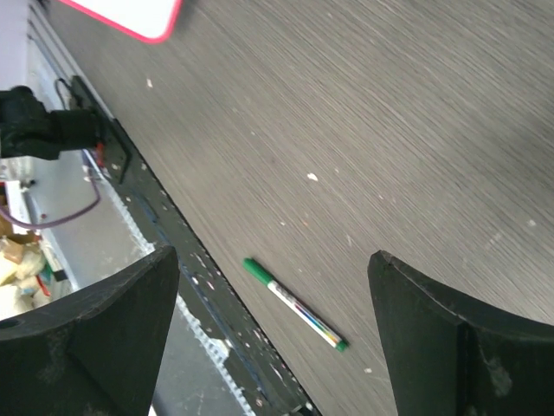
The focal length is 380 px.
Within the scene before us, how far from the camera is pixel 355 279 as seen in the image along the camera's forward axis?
0.329 m

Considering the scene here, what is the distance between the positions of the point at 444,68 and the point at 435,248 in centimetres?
12.5

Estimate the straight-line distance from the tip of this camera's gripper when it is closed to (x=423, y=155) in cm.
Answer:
16.8

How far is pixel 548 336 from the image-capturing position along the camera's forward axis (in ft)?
0.201

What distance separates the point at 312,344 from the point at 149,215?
0.310 m

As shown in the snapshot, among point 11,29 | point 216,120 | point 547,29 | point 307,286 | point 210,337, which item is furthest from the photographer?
point 11,29

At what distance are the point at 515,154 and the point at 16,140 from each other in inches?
21.69

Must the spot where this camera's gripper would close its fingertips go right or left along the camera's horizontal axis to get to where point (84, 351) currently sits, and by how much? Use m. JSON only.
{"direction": "left", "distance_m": 0.039}

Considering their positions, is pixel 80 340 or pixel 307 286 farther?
pixel 307 286

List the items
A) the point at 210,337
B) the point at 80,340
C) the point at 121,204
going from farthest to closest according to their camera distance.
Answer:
the point at 121,204
the point at 210,337
the point at 80,340

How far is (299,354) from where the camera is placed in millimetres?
400

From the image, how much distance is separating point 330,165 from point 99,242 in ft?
1.824

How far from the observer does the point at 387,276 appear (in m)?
0.123

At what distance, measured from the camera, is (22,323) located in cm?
7.7

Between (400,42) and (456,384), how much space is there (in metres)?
0.243

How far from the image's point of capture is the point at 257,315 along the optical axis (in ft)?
1.422

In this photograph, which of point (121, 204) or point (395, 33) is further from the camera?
point (121, 204)

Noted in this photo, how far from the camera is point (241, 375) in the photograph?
476 mm

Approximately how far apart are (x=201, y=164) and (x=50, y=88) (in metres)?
0.470

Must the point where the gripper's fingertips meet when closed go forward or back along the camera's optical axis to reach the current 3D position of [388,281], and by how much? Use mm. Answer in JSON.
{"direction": "back", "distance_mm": 26}

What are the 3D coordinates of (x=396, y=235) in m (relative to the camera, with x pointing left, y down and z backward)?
(-0.094, 0.021, -0.293)

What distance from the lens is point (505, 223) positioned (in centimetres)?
23.9

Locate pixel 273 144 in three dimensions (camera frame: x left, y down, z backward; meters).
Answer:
(0.003, -0.061, -0.361)

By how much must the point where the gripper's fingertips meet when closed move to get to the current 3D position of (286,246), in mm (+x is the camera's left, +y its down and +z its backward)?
(-11, 19, -230)

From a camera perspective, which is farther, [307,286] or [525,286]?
[307,286]

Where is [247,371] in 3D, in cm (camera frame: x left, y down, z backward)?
(3.7, 20.4, -46.5)

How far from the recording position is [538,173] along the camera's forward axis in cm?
22.1
